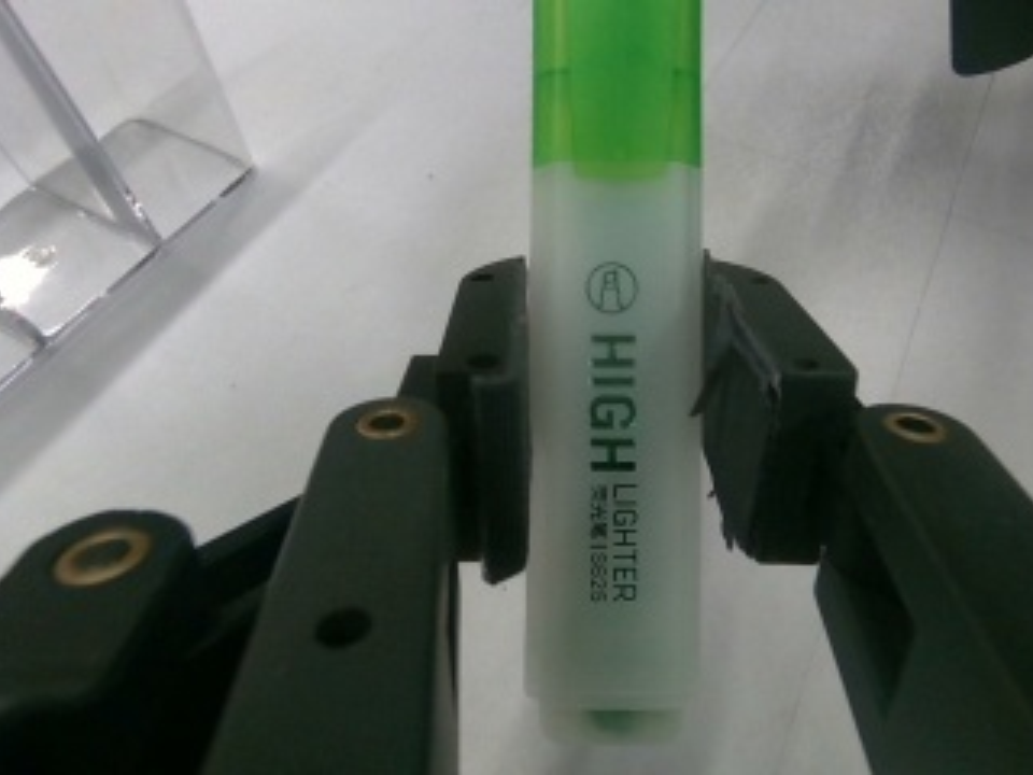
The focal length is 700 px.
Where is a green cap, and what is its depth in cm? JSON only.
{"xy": [618, 46], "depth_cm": 8.9}
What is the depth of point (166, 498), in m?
0.158
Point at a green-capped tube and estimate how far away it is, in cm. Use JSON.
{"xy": [614, 285], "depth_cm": 9.1}
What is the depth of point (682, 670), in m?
0.097
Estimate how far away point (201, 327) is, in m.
0.186
